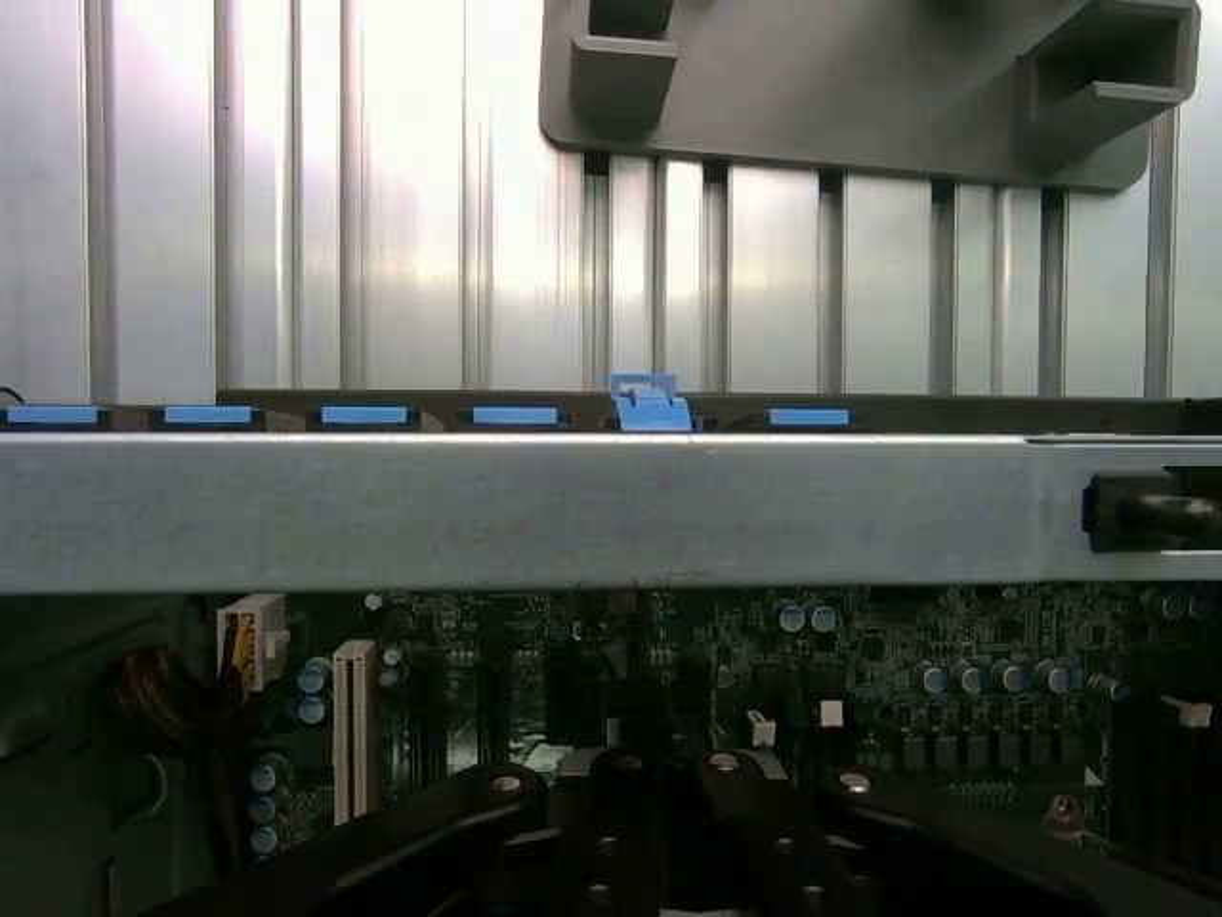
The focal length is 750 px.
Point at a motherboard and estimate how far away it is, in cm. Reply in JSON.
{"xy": [978, 692], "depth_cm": 23.9}
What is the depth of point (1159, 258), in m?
0.263
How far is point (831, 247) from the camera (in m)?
0.256
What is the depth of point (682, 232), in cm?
25.0
